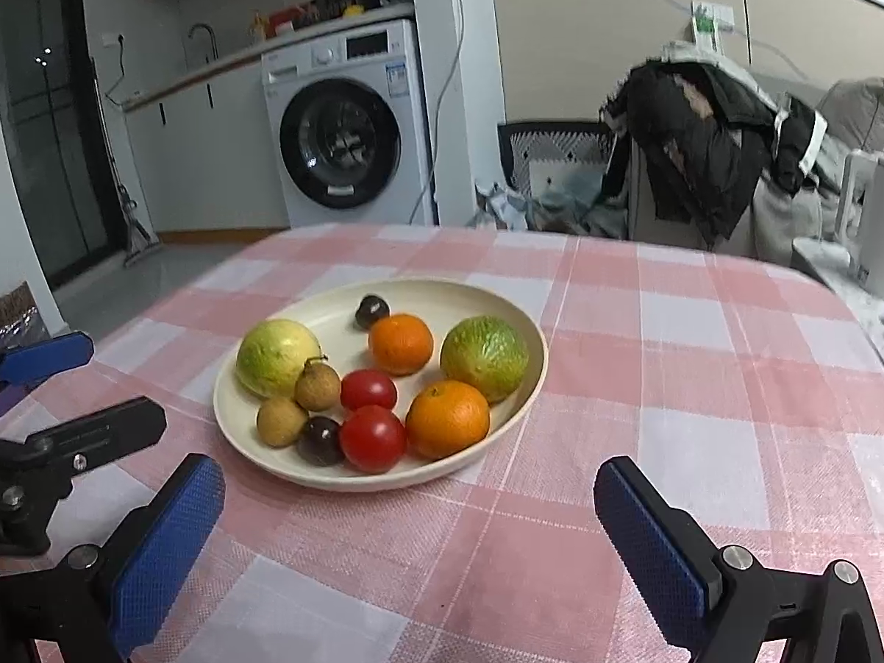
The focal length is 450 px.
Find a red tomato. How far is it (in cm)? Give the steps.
Location: (373, 440)
Opposite edges: (350, 417), (396, 462)
Size in pixels = √((396 − 350)² + (462 − 417)²) = 64 px
Actual size ≈ 3.0 cm
Distance from the camera = focal length × actual size ÷ size in pixels = 450 × 3.0 ÷ 64 = 21.1 cm
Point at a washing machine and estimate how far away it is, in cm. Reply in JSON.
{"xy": [345, 101], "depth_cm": 136.7}
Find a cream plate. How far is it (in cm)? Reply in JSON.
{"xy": [443, 304], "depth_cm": 32.8}
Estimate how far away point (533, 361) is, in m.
0.245
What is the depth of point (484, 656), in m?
0.132
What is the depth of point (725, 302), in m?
0.311
